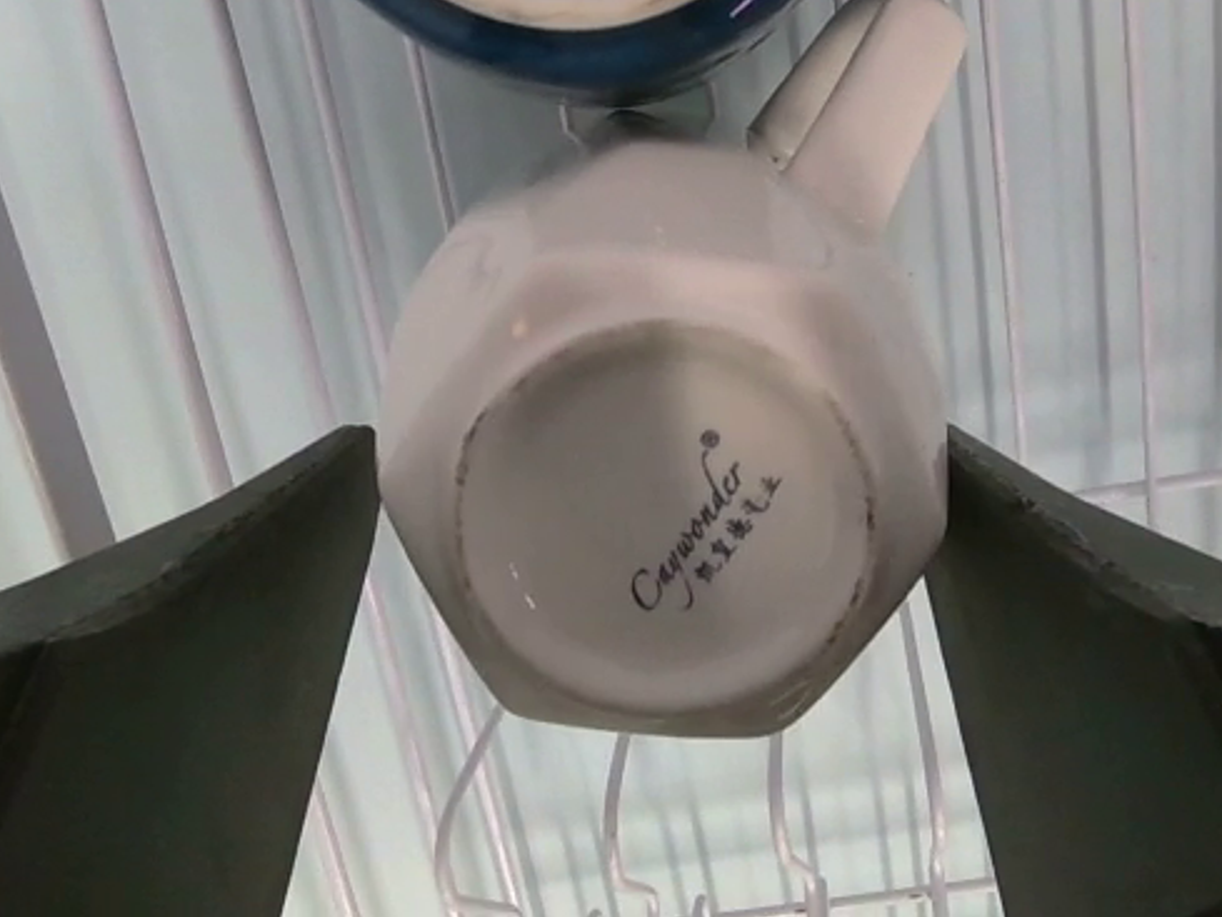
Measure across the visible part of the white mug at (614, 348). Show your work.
Physical size ≈ 6.5 cm
Edges: (396, 340), (931, 360)
Apparent size = sqrt((931 - 396)^2 + (360 - 340)^2) = 535 px
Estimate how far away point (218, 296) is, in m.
0.234
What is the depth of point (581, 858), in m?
0.279
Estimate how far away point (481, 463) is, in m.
0.104
